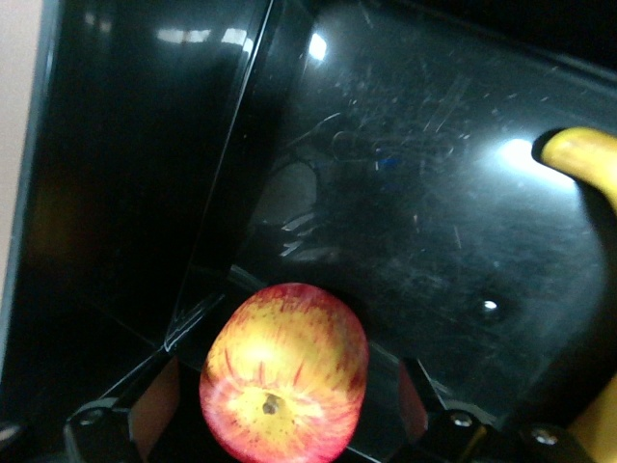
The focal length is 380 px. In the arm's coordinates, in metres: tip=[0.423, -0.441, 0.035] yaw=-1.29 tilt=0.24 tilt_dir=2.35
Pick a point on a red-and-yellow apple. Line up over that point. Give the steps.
Red-and-yellow apple: at (284, 387)
Spot straight below the gripper: (288, 377)
Error right in the picture ≈ 0.007 m
Error up in the picture ≈ 0.015 m (measured in the arm's xy plane; from this camera angle, the point appears below the landing spot)
Picture right, in the arm's axes = (cos(yaw), sin(yaw)) = (cos(-1.29), sin(-1.29)) = (0.277, -0.961)
Picture up, in the arm's axes = (-sin(yaw), cos(yaw)) = (0.961, 0.277)
Move = error right × picture right + error up × picture up = 0.007 × (0.277, -0.961) + 0.015 × (0.961, 0.277) = (0.016, -0.003) m
Target = tip + move = (0.423, -0.441) + (0.016, -0.003) = (0.439, -0.444) m
Length of the move = √(0.016² + (-0.003)²) = 0.016 m
Lined up before the move (within 0.02 m)? 0.016 < 0.02, so yes
